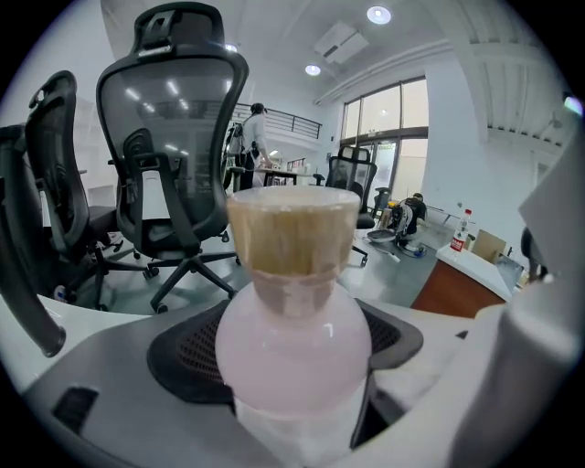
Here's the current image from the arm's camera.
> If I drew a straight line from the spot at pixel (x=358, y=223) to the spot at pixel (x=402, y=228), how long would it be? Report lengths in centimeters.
About 115.8 cm.
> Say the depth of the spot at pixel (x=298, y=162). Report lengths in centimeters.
Around 580.1 cm.
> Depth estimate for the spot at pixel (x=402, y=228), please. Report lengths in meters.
Somewhere near 1.586 m.
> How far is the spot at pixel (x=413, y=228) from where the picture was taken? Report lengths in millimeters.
Depth: 1537 mm.
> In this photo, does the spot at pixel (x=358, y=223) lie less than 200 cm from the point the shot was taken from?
yes
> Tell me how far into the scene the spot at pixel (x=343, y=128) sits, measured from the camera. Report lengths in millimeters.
Maybe 4305 mm.
